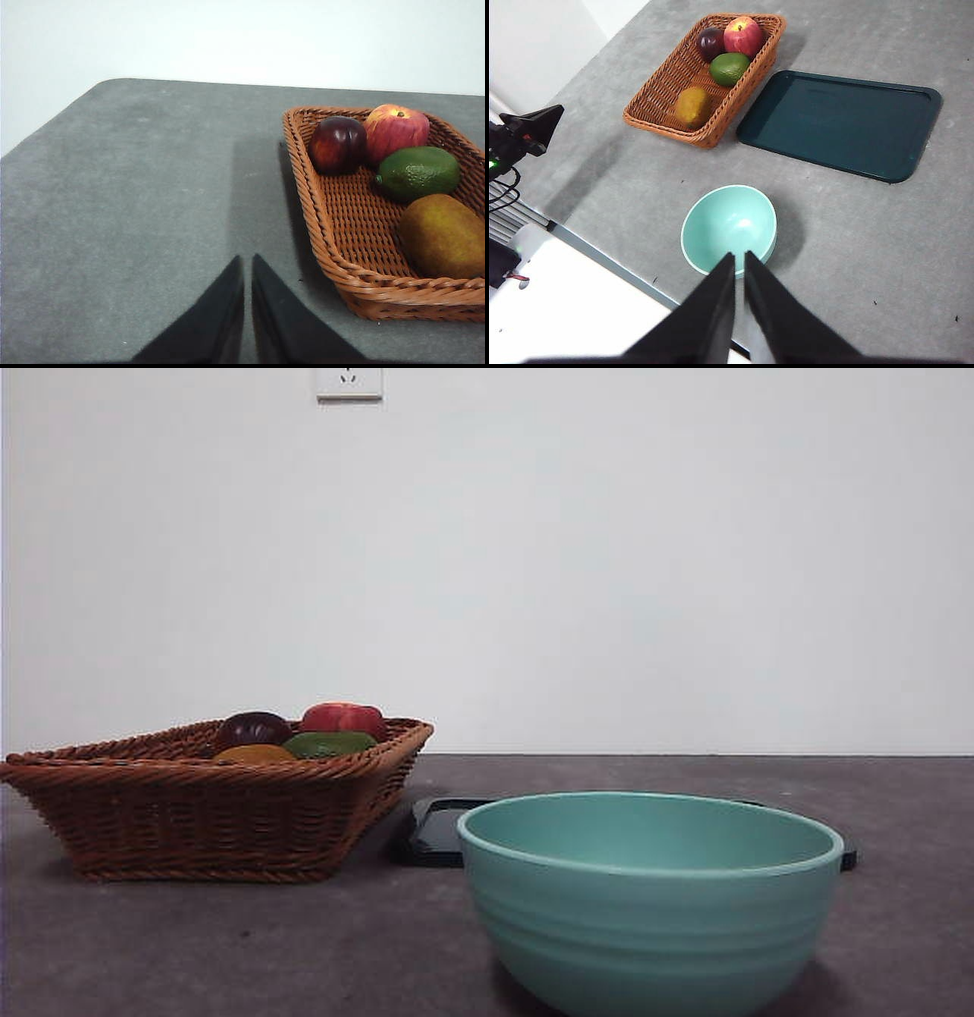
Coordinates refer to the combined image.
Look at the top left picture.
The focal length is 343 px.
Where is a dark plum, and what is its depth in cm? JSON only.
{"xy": [337, 144], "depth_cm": 36.5}
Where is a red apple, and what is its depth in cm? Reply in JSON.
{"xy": [396, 130], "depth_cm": 36.6}
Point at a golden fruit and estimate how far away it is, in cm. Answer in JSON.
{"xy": [443, 235], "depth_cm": 24.9}
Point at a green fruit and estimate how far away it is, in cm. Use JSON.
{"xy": [418, 172], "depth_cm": 32.6}
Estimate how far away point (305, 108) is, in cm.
43.3
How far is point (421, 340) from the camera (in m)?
0.232
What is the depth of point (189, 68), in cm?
69.1
